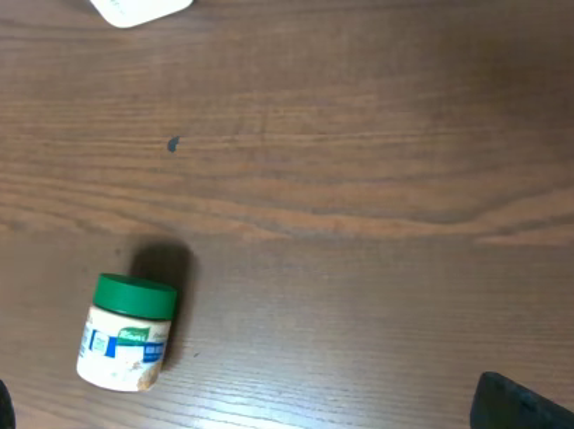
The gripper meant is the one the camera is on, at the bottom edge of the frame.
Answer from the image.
Operator: Compute the distance along the gripper's forward axis from the finger tips to the green-lidded jar @ (x=134, y=302). Use meters. Format: JSON
Robot: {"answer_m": 0.230}
Operator: Should the hand be moved left or right to match up with the green-lidded jar @ (x=134, y=302)? Format: JSON
Robot: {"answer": "left"}
